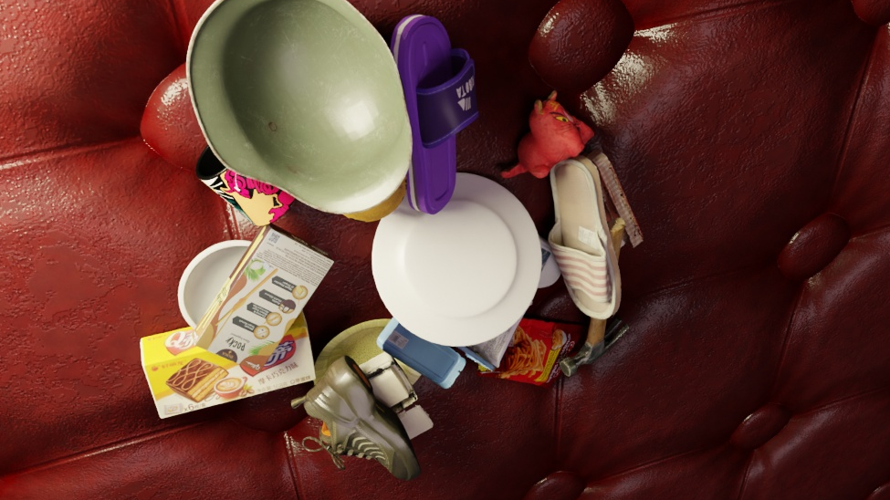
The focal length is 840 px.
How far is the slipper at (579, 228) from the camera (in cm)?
122.4
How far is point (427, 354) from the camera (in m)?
1.238
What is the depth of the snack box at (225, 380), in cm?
120.4
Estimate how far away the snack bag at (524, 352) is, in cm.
142.4
